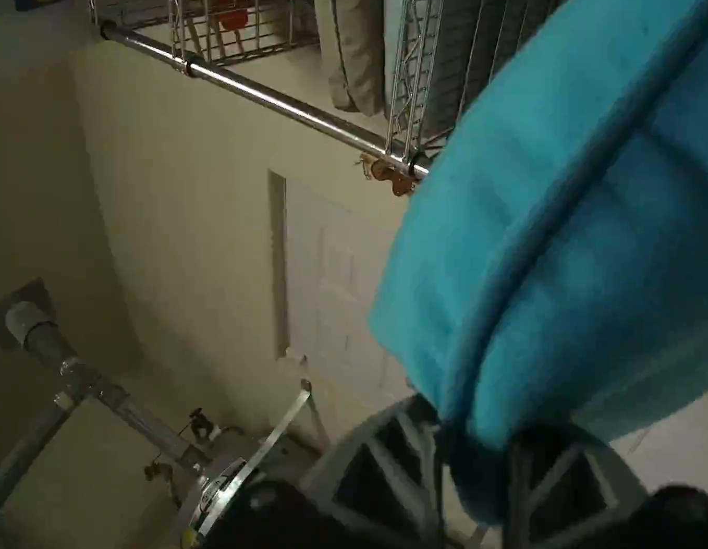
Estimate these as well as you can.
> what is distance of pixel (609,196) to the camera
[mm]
76
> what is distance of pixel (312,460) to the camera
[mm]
2158
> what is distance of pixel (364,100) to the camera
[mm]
647
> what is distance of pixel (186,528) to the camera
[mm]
1961
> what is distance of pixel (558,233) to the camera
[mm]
80
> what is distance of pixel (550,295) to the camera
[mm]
81
